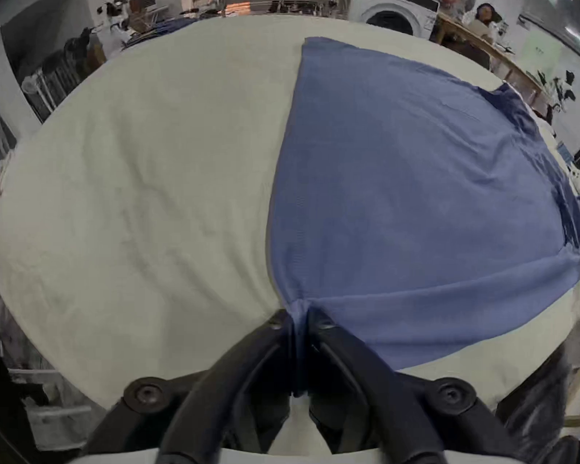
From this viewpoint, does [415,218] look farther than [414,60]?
No

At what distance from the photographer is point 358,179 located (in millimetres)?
179

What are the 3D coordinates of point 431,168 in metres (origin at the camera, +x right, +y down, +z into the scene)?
(0.157, -0.069, 0.187)

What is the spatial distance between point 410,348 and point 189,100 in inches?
13.50

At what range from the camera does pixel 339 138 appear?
0.19 m

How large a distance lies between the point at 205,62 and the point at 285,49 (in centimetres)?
13.0

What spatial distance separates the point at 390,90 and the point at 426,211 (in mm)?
171

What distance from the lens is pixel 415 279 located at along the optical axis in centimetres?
16.1

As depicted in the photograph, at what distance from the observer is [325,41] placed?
27.9 cm

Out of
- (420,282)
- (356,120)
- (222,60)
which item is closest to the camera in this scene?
(420,282)

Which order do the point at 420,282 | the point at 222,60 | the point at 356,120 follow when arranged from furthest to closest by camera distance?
the point at 222,60 → the point at 356,120 → the point at 420,282

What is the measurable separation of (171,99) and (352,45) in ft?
1.07

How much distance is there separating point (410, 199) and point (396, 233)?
41mm

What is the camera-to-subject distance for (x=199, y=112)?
17.5 centimetres

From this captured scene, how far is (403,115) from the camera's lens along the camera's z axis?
20.4 centimetres

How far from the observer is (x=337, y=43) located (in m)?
0.27

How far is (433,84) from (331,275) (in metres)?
0.35

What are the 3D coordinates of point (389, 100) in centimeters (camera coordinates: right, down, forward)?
(12.5, -16.6, 20.6)

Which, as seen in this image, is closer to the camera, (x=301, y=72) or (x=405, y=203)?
(x=405, y=203)

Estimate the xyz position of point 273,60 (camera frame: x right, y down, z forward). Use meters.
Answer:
(-0.026, -0.243, 0.226)

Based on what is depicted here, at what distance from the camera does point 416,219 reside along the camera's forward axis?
0.17 meters

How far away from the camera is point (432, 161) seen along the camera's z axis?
0.19m

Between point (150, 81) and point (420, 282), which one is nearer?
point (420, 282)
